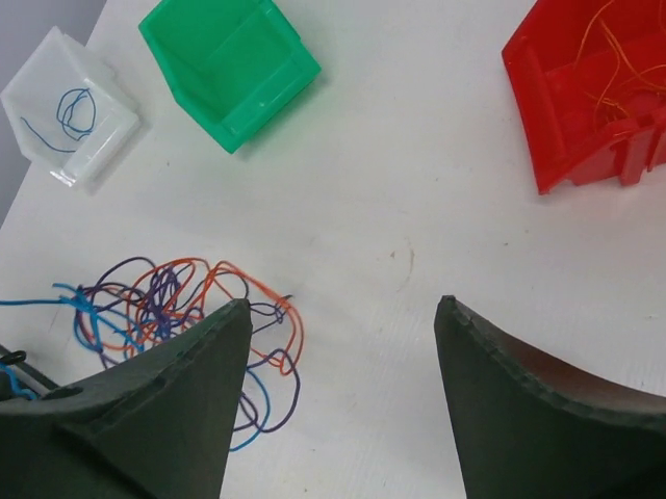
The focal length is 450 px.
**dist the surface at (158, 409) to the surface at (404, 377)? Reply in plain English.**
The distance is about 27.0 centimetres.

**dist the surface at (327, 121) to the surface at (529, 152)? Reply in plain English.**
The distance is about 18.8 centimetres.

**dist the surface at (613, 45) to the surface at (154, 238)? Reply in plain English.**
The distance is about 45.2 centimetres.

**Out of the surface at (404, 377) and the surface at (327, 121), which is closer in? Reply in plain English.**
The surface at (404, 377) is closest.

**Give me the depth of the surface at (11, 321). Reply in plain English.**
Roughly 58.0 centimetres from the viewpoint.

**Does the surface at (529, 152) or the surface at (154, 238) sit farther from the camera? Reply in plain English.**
My answer is the surface at (154, 238).

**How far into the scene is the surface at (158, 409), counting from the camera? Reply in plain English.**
I'd say 7.7 centimetres.

